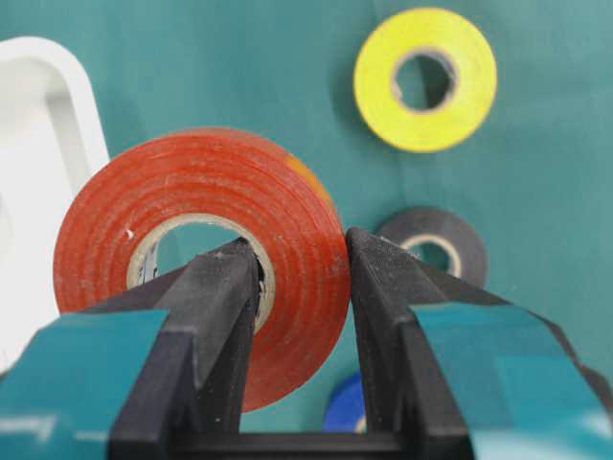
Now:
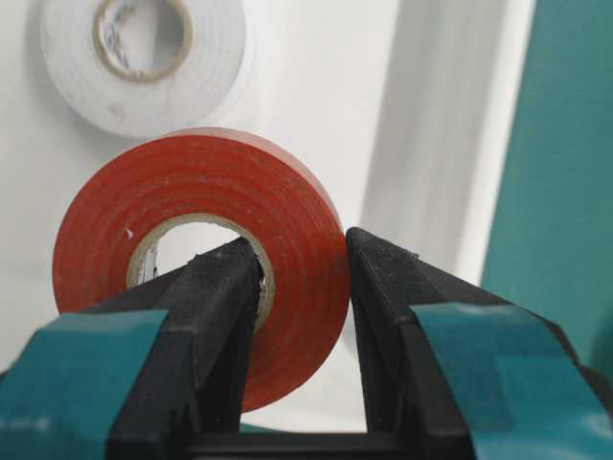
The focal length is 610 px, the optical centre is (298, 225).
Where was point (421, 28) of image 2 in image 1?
hidden
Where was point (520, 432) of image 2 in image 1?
on the gripper
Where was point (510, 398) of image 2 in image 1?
on the gripper
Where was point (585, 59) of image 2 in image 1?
hidden
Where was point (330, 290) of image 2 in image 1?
moved
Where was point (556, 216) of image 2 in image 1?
hidden
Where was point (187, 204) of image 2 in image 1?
moved
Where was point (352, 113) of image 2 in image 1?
hidden
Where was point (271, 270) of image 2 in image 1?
moved
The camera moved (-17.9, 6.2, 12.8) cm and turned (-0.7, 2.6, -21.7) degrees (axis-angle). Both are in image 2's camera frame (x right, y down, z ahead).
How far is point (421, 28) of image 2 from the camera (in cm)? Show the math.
Same point in image 1: hidden, so can't triangulate
Depth by eye ≈ 23.6 cm
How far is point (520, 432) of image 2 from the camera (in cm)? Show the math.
Same point in image 1: it moves with the camera, so can't triangulate
Depth by eye ≈ 6.6 cm
